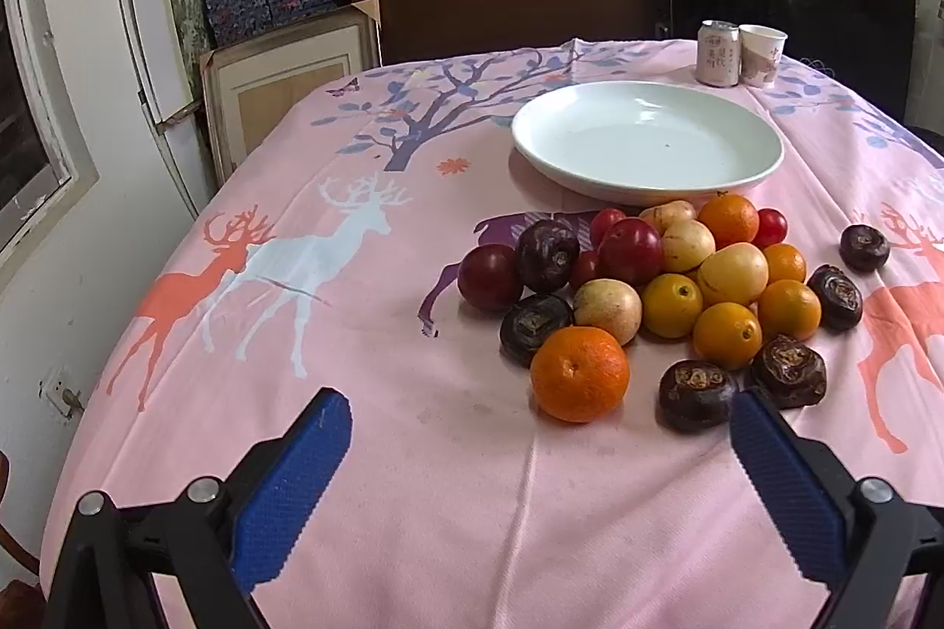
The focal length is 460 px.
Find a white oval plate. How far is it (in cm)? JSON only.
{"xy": [610, 141], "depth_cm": 44.5}
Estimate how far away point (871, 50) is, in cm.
115.4
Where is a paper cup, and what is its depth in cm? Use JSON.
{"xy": [761, 42], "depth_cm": 54.3}
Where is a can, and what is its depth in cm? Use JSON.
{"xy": [719, 56], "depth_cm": 56.5}
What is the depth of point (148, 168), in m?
1.008
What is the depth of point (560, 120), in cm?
47.4
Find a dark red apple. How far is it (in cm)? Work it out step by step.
Pixel: (631, 249)
Edges: (601, 242), (662, 259)
Apparent span = sqrt((662 - 601)^2 + (259 - 242)^2) = 63 px
Actual span: about 3.7 cm
Distance from the camera = focal length * actual span / apparent span = 460 * 3.7 / 63 = 27.0 cm
